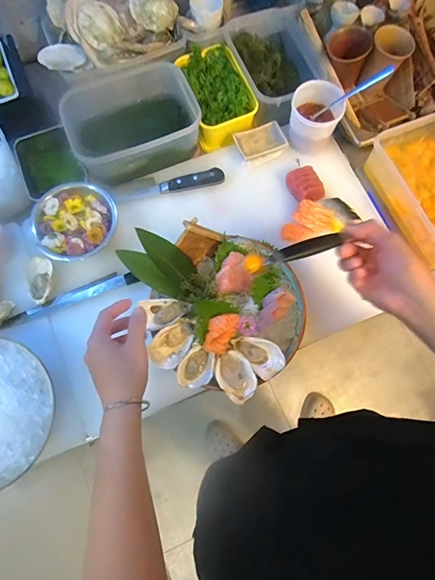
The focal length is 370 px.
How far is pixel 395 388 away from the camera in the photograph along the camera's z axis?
1.43m

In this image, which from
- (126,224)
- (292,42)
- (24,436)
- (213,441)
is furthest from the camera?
(213,441)

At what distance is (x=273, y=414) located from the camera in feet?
4.75

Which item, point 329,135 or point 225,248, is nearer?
point 225,248

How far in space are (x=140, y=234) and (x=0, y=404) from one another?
1.040ft

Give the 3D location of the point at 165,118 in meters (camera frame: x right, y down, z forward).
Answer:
(-0.101, -0.333, 0.721)

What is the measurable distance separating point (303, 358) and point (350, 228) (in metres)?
1.15

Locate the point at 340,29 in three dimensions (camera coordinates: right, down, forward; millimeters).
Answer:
(217, -458, 652)

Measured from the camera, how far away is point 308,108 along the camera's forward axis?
0.67 meters

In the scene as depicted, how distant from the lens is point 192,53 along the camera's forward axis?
69.1 centimetres

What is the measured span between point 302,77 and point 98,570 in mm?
817

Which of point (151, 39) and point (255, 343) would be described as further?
point (151, 39)

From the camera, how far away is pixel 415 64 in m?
0.66

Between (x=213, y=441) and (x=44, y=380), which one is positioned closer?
(x=44, y=380)

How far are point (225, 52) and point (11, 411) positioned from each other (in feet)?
2.34

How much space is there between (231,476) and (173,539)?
0.90 m

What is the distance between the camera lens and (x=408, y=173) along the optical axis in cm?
65.9

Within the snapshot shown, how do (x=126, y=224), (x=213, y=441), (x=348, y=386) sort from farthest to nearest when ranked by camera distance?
(x=348, y=386)
(x=213, y=441)
(x=126, y=224)

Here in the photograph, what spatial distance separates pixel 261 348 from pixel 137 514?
0.26 meters

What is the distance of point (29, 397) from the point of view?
0.54 m

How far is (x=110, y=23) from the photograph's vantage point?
0.67 m

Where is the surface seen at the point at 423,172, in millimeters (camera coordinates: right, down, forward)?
(373, -212, 670)

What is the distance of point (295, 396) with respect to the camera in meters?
1.44
